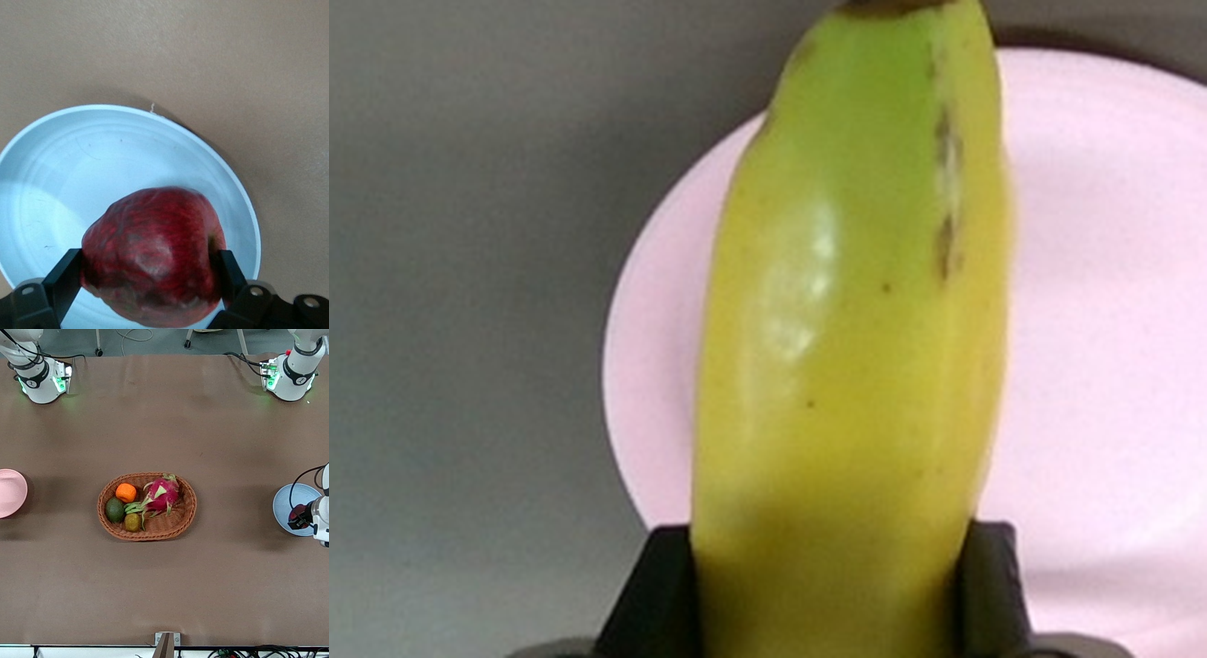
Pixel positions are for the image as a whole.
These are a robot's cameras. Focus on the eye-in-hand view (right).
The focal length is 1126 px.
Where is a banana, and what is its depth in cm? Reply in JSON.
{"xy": [854, 401], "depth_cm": 12.8}
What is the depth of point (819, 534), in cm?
13.2
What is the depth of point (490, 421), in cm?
31.8
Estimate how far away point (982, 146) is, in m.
0.131
